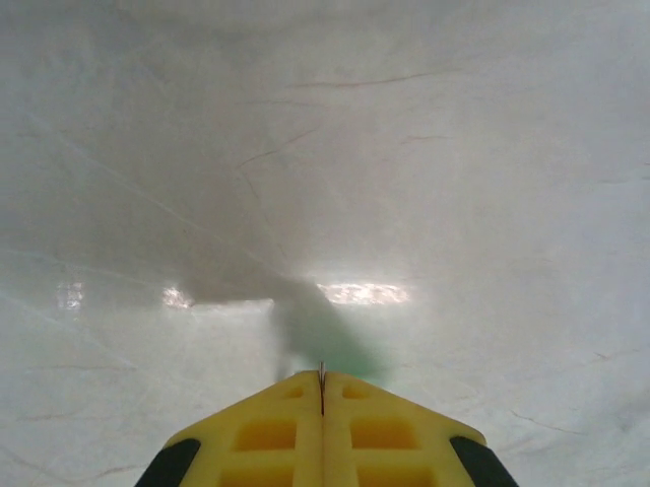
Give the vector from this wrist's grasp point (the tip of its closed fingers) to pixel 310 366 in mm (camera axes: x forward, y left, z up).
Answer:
(30, 4, -3)

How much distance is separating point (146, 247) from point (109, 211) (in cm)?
1.1

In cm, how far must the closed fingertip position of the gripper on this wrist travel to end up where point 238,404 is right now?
2.5

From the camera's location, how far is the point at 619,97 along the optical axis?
111 mm

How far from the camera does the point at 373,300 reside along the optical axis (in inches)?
4.66

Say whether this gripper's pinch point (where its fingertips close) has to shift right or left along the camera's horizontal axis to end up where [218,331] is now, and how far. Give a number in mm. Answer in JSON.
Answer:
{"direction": "left", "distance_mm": 28}

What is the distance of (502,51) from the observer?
96 mm

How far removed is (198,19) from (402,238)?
0.236 feet

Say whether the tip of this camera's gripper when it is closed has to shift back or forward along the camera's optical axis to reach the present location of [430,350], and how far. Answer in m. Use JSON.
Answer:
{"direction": "forward", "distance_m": 0.042}

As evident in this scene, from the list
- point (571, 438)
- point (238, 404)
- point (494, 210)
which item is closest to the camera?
point (238, 404)

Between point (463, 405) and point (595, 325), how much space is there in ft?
0.199

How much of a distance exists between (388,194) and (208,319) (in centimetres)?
5.8

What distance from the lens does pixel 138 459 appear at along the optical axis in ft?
0.395

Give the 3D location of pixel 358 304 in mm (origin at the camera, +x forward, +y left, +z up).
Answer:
(118, -11, -18)

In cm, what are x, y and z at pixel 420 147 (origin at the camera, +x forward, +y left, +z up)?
(10.1, -2.6, 2.5)

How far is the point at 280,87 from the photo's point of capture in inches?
3.38

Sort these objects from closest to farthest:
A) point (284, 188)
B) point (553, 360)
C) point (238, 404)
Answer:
point (238, 404) < point (284, 188) < point (553, 360)

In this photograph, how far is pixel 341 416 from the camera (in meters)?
0.069

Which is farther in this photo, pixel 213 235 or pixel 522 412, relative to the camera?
pixel 522 412

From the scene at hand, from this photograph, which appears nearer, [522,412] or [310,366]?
[310,366]

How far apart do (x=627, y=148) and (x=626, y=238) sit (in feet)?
0.115

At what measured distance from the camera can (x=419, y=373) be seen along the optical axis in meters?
0.138

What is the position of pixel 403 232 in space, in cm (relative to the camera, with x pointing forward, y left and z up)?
(11.1, -2.3, 0.3)

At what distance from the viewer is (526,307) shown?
0.455ft

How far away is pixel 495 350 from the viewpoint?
144 millimetres

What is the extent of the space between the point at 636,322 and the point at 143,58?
0.196 metres

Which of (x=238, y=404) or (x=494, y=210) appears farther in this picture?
(x=494, y=210)
